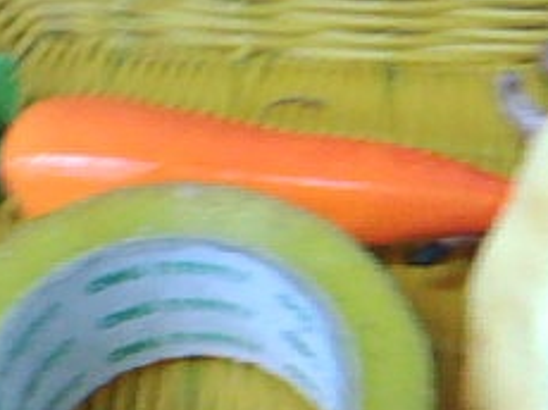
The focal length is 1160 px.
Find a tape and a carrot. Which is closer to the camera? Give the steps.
Tape: at (127, 280), depth ≈ 27.3 cm
Carrot: at (75, 148), depth ≈ 30.4 cm
Compare the depths: 27.3 < 30.4
Answer: tape
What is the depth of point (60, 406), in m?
0.285
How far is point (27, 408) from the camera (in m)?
0.269
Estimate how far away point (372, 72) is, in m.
0.359
